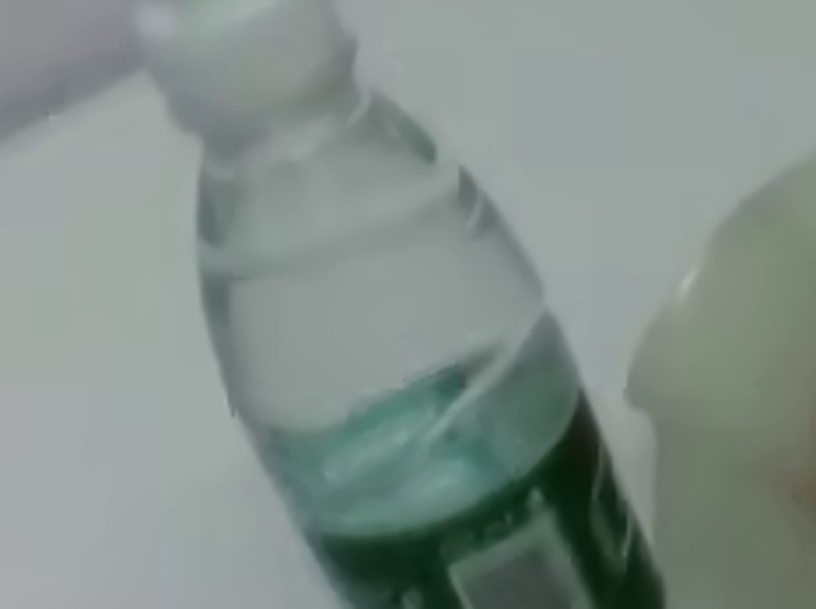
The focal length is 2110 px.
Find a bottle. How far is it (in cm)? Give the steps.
Pixel: (432, 435)
Edges: (261, 457), (545, 305)
Size in the image = sqrt((545 - 261)^2 + (457 - 305)^2) = 322 px
Physical size ≈ 5.7 cm
Distance from the camera = focal length * physical size / size in the image = 2110 * 5.7 / 322 = 37.4 cm
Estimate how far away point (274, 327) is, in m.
0.359
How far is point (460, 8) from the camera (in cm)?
76.6
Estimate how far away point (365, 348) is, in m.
0.357
